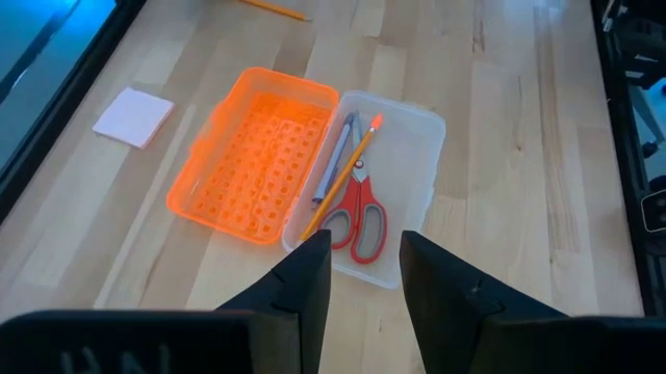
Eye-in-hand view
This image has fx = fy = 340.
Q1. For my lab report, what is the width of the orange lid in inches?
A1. 5.7 inches

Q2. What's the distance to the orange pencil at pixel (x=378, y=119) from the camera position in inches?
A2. 17.1 inches

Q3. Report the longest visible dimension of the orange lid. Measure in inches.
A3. 8.6 inches

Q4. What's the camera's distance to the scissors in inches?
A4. 15.4 inches

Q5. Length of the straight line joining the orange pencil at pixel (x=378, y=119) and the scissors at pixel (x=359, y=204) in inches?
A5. 4.7 inches

